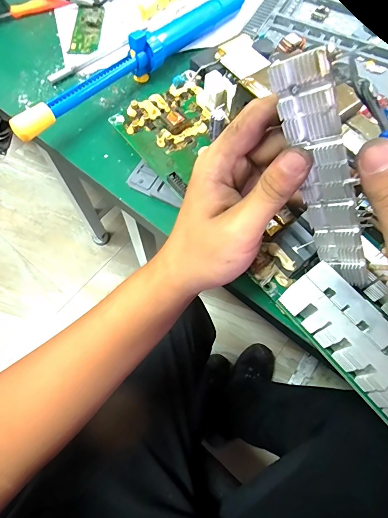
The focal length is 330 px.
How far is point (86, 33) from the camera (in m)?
0.372
